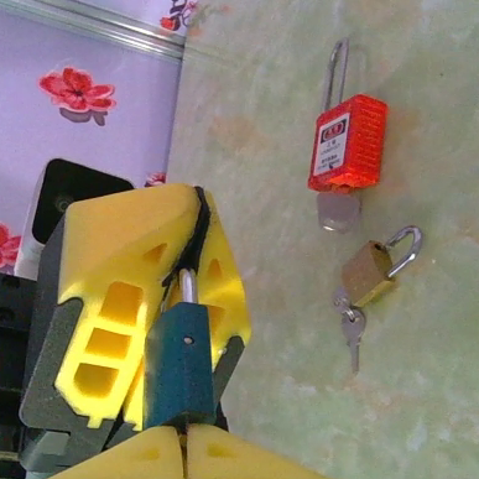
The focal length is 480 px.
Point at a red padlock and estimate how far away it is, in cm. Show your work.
Pixel: (349, 129)
Opposite edges: (322, 113), (385, 122)
Size in pixels = √((385 - 322)² + (122 - 113)²) = 64 px
Actual size ≈ 3.6 cm
Distance from the camera = focal length × actual size / size in pixels = 480 × 3.6 / 64 = 27.0 cm
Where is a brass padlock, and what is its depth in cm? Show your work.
Pixel: (368, 274)
Opposite edges: (348, 296), (416, 227)
Size in pixels = √((416 - 348)² + (296 - 227)²) = 97 px
Actual size ≈ 4.7 cm
Distance from the camera = focal length × actual size / size in pixels = 480 × 4.7 / 97 = 23.3 cm
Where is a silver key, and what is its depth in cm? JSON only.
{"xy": [352, 327], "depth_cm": 25.5}
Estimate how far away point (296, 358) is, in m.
0.302
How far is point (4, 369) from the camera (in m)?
0.152
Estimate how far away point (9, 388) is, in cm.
14.9
